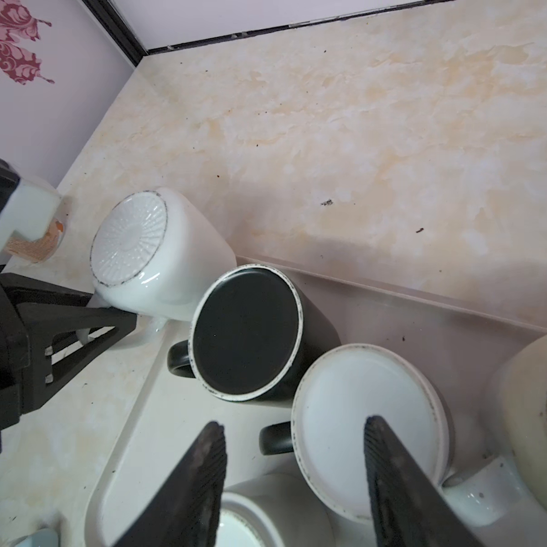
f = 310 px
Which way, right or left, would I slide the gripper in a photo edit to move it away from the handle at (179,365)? Right.
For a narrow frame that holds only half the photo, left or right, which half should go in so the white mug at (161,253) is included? Left.
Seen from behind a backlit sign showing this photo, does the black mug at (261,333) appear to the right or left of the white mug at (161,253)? Left.
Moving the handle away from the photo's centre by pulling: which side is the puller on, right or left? Left.
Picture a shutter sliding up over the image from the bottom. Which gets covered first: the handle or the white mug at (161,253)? The handle.
